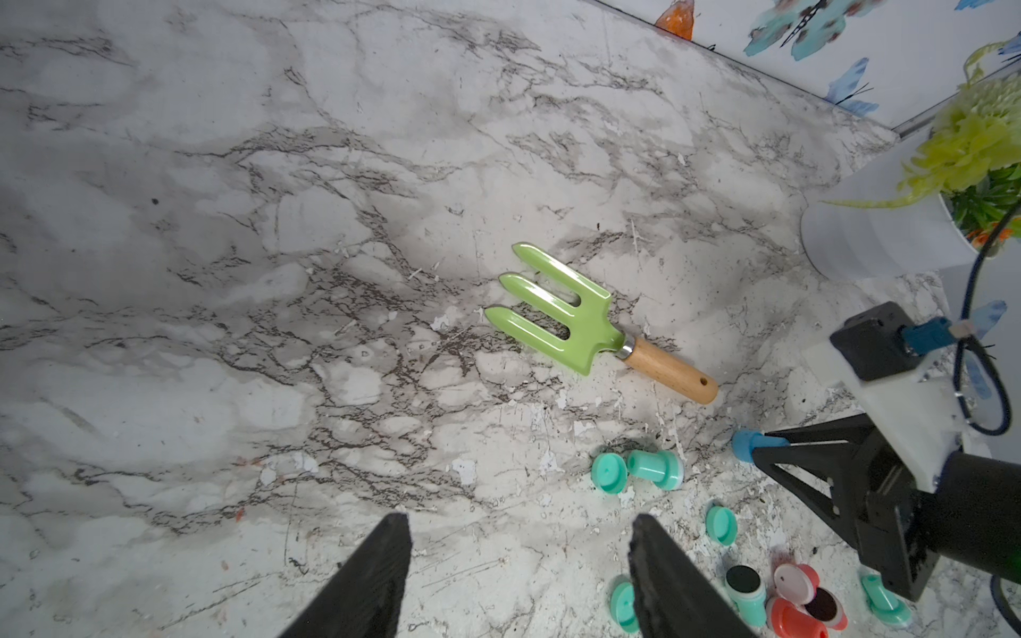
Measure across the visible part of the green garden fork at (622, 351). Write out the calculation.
Actual span ~ 18.8 cm
Edges: (500, 277), (706, 403)
Span in pixels = sqrt((706 - 500)**2 + (403 - 277)**2) = 241 px
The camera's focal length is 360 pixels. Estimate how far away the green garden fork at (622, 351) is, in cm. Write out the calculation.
Depth = focal length * actual span / span in pixels = 360 * 18.8 / 241 = 28.1 cm
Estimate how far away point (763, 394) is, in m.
0.34
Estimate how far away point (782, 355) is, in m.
0.37
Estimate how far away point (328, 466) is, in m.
0.20
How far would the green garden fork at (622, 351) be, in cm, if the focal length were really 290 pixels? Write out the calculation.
Depth = focal length * actual span / span in pixels = 290 * 18.8 / 241 = 22.6 cm
